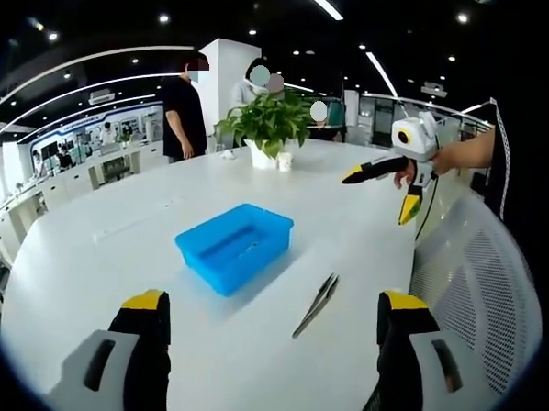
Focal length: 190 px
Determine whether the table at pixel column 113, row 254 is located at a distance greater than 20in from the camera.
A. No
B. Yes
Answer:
A. No
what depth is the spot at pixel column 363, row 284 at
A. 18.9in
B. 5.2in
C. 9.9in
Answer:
C. 9.9in
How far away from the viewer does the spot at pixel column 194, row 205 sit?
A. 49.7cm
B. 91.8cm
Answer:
A. 49.7cm
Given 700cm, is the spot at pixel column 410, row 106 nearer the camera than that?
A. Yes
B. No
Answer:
A. Yes
